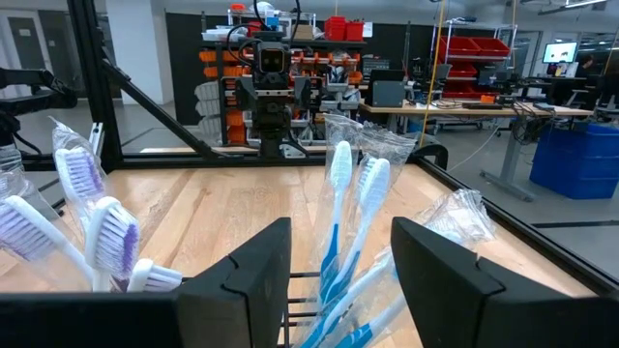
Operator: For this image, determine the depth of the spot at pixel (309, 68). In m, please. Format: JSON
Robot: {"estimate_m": 2.23}
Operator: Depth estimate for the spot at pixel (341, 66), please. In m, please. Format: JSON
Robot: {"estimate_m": 2.24}
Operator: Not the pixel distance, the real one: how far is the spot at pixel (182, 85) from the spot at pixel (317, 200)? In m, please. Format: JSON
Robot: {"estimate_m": 4.12}
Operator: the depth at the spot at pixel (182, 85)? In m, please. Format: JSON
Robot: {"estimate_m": 4.12}
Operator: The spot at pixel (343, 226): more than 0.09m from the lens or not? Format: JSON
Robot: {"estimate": true}
